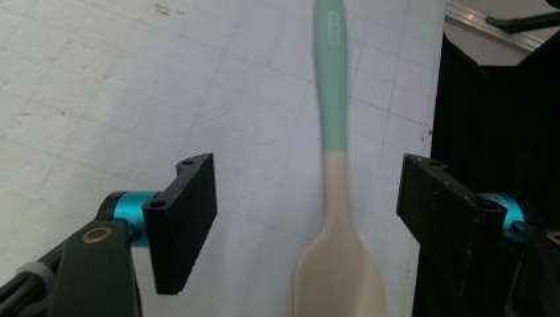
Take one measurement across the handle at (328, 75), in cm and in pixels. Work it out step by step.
Physical size ≈ 1.6 cm
Endpoints: (317, 75), (346, 75)
Size in the image = 346 - 317 = 29 px
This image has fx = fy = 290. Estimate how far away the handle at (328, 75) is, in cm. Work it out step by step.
Depth = focal length * physical size / size in the image = 290 * 1.6 / 29 = 16.0 cm
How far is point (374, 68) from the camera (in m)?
0.168
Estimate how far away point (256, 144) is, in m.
0.141
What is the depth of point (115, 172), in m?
0.125
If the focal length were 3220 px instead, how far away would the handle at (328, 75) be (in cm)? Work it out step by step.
Depth = focal length * physical size / size in the image = 3220 * 1.6 / 29 = 177.7 cm
